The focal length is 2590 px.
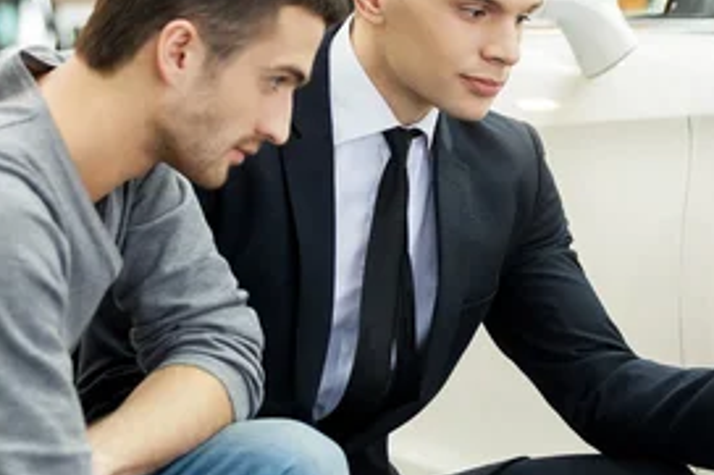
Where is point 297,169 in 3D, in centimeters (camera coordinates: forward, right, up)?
(304, -7, 8)

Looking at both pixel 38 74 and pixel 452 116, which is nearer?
pixel 38 74

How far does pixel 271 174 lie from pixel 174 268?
330 millimetres

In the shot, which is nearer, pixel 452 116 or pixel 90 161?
pixel 90 161

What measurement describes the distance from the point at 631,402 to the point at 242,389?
1.86ft

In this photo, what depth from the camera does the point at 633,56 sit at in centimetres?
342

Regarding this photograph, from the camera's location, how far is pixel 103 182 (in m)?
2.50

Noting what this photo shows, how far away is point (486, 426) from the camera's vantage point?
3.74 meters

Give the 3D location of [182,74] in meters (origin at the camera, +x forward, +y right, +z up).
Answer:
(2.42, -0.16, 0.15)

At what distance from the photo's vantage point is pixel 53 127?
95.4 inches

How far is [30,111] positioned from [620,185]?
1150 millimetres

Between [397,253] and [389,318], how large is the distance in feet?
0.26

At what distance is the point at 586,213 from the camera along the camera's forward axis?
3.47 meters

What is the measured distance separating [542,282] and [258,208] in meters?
0.41

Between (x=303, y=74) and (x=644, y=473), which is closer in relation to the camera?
(x=303, y=74)

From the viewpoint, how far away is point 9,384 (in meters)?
2.24

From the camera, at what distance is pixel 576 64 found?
3585 millimetres

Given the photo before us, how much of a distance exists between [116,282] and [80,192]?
35cm

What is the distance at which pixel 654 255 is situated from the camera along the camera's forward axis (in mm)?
3284

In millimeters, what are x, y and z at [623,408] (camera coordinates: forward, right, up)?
(3066, 317, -203)

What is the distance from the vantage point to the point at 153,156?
2.49 meters
